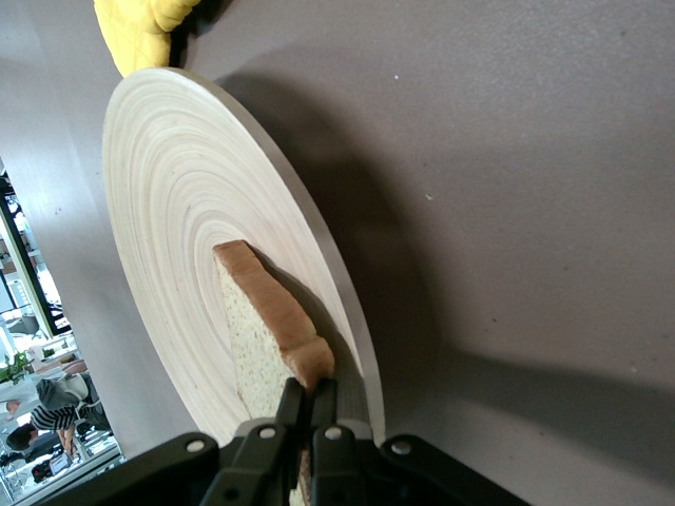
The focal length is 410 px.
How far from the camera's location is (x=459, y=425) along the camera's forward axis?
18.5 centimetres

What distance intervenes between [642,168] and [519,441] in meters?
0.114

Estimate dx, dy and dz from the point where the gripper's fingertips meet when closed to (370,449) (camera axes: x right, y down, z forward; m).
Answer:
(0.020, -0.004, -0.047)

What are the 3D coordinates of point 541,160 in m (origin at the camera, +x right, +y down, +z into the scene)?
(0.063, -0.029, 0.126)

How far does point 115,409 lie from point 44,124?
2.287ft

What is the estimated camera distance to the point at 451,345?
17.4cm

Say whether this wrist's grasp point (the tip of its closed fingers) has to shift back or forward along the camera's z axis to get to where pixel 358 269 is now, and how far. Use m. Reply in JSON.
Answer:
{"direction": "forward", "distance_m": 0.038}

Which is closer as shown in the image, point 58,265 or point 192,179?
point 192,179

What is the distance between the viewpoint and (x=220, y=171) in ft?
0.732

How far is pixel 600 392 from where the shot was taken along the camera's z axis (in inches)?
5.31

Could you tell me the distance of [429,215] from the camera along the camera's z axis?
162 millimetres

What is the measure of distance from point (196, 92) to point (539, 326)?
16.9 centimetres

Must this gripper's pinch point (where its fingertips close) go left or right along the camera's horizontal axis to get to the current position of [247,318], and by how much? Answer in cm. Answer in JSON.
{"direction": "left", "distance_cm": 3.2}

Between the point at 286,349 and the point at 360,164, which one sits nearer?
the point at 286,349

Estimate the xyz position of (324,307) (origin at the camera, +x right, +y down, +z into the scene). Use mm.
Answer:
(-6, 21, 163)

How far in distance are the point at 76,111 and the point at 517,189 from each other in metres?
0.522

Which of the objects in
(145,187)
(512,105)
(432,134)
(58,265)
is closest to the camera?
(512,105)

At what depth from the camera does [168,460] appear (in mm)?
103

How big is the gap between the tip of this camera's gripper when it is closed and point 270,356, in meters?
0.026

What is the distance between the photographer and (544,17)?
11.4 centimetres

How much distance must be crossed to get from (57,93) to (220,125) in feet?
1.531

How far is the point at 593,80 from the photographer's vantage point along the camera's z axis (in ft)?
0.363

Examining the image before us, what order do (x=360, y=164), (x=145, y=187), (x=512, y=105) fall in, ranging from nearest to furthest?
1. (x=512, y=105)
2. (x=360, y=164)
3. (x=145, y=187)

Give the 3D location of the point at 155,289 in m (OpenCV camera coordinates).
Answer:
(-0.160, 0.030, 0.352)

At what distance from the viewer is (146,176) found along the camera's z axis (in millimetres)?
289

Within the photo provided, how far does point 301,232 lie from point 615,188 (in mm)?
104
